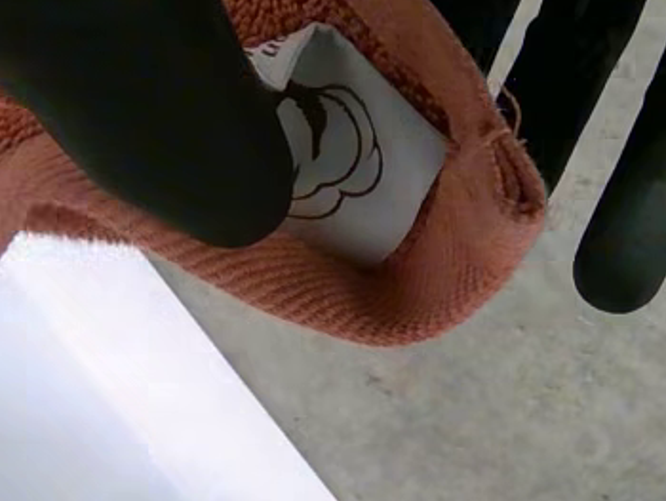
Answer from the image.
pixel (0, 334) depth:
0.546 metres
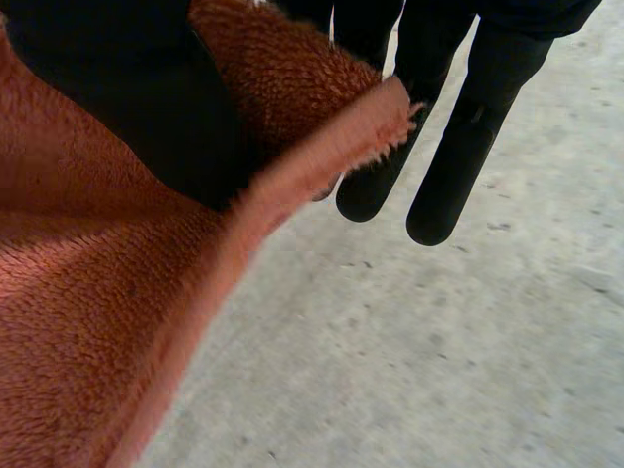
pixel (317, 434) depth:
0.470 metres
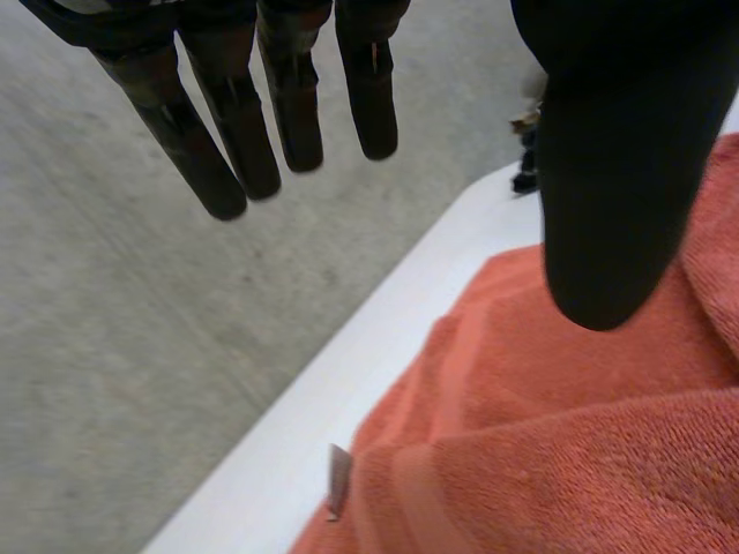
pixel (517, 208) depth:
0.661 metres
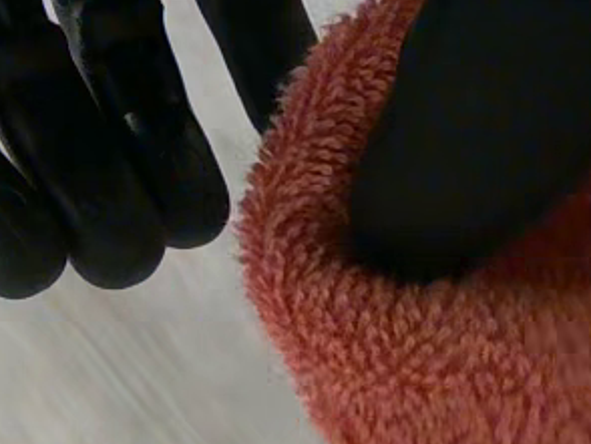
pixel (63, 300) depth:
0.608 metres
